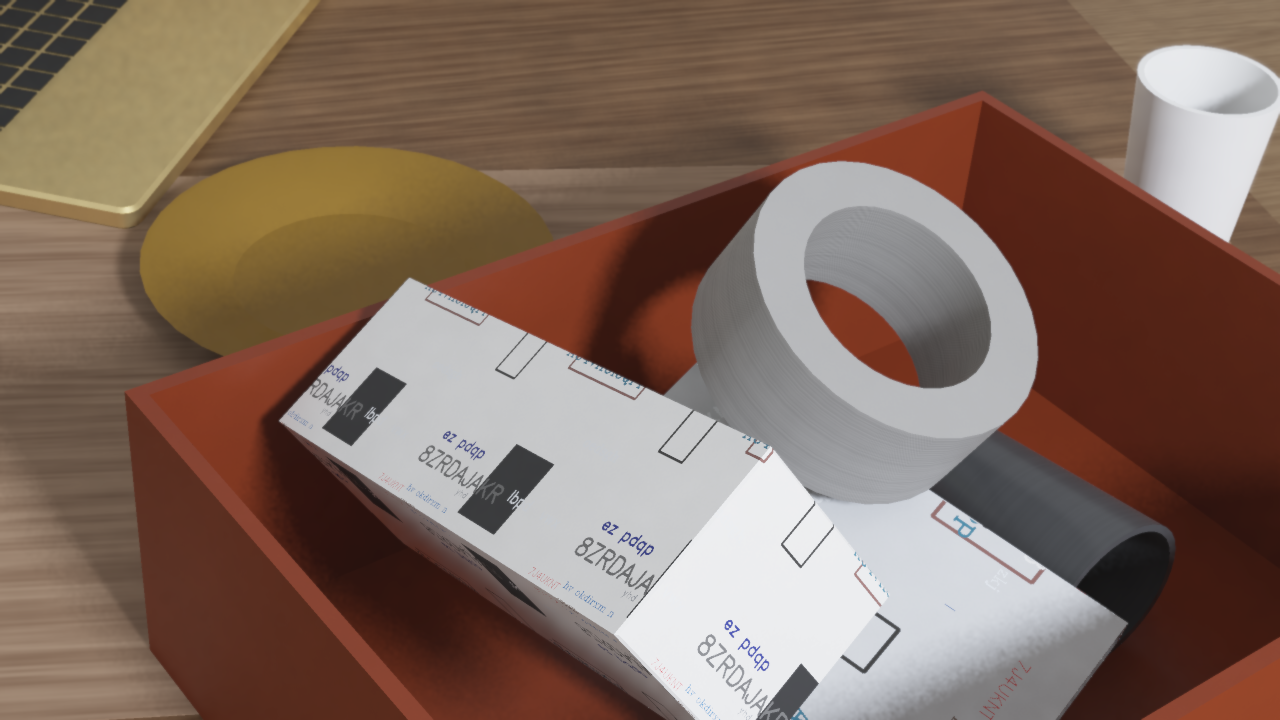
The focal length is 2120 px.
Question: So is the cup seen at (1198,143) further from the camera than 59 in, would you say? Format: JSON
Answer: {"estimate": false}

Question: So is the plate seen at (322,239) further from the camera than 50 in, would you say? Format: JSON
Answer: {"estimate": false}

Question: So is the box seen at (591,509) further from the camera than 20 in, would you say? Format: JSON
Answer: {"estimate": true}

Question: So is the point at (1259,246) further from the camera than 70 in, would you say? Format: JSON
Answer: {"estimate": false}

